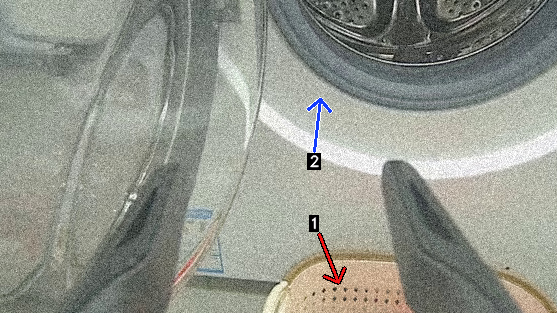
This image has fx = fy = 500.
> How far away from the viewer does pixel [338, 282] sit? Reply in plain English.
That's 0.570 m.
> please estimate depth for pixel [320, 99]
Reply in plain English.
Around 0.521 m.
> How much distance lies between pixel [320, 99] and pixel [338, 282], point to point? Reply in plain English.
~0.202 m
